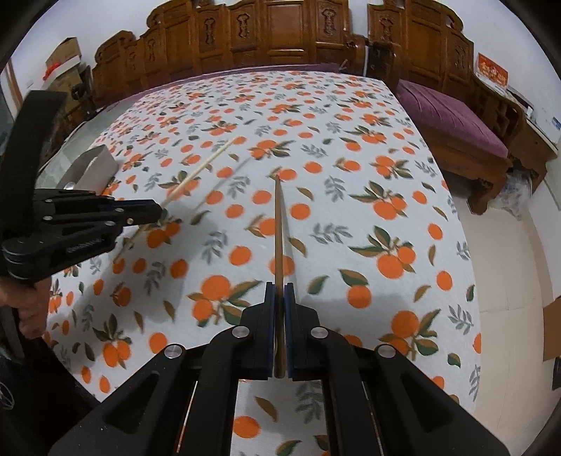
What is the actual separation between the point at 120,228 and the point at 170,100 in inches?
22.16

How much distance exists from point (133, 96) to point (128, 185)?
155.8 centimetres

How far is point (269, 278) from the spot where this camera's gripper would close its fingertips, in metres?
0.05

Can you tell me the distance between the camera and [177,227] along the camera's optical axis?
8.60 inches

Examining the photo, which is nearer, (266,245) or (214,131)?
(266,245)

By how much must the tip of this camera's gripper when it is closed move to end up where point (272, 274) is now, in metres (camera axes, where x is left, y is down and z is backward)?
(0.007, -0.004, -0.053)

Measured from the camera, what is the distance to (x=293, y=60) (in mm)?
909

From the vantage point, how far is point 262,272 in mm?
184

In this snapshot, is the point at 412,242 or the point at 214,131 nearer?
the point at 412,242

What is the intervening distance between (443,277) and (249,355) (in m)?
0.19

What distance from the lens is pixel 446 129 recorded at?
532mm

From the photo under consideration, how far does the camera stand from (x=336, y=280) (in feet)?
0.57

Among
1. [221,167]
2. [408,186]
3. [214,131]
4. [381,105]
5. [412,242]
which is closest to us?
[412,242]

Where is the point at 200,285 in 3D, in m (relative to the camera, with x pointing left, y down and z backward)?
(0.071, 0.043, -0.181)

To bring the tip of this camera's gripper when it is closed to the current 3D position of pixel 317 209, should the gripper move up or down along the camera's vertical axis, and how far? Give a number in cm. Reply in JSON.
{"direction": "up", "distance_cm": 6.4}

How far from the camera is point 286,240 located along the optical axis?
199mm

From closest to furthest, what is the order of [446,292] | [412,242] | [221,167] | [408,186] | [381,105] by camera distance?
[446,292] < [412,242] < [408,186] < [221,167] < [381,105]

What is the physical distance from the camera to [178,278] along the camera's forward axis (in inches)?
7.31

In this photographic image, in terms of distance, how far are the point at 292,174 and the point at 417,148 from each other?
0.21 metres

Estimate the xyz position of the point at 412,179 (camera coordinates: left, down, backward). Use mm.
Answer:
(-173, -75, -234)

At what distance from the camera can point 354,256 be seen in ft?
0.61

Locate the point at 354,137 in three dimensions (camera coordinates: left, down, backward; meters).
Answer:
(-0.113, -0.149, -0.286)

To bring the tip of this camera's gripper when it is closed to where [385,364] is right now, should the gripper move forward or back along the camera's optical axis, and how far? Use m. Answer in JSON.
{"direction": "back", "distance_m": 0.070}

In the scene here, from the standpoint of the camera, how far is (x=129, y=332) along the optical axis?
0.512ft

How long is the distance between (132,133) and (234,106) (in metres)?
0.26

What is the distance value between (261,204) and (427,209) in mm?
192

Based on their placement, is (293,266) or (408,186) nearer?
(293,266)
